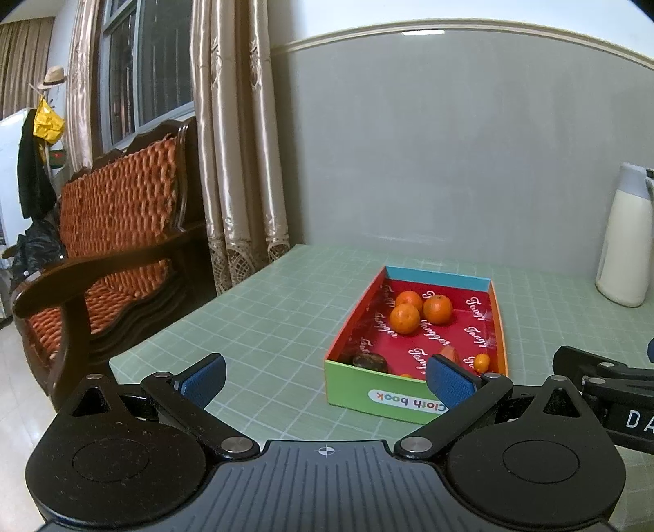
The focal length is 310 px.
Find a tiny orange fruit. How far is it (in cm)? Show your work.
Location: (405, 316)
Opposite edges: (404, 303), (404, 334)
Span in the image = 334 − 303 = 31 px
Real span ≈ 3.9 cm
Distance from the camera = focal length × real span / span in the image = 310 × 3.9 / 31 = 39.0 cm
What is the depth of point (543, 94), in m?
0.419
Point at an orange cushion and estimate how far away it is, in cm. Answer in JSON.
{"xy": [105, 302], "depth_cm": 85.9}
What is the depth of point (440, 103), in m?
0.539
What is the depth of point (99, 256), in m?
0.527
